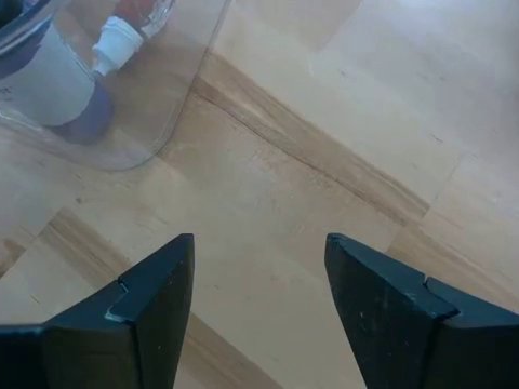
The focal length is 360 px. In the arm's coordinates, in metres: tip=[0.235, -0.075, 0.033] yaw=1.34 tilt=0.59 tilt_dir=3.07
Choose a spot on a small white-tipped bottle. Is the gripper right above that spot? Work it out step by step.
Small white-tipped bottle: at (138, 19)
Going straight down, the gripper lands at: (270, 259)
Gap right in the image ~ -0.066 m
Gap up in the image ~ 0.122 m
Image right, in the arm's axes = (cos(yaw), sin(yaw)) = (cos(1.34), sin(1.34)) = (0.229, 0.973)
Image up, in the arm's axes = (-sin(yaw), cos(yaw)) = (-0.973, 0.229)
Move = gap right * image right + gap up * image up = -0.066 * (0.229, 0.973) + 0.122 * (-0.973, 0.229) = (-0.134, -0.036) m
New position = tip + move = (0.235, -0.075) + (-0.134, -0.036) = (0.101, -0.111) m
Length of the move = sqrt((-0.134)**2 + (-0.036)**2) = 0.139 m
Lined up (within 0.02 m)? 0.139 >= 0.02, so no
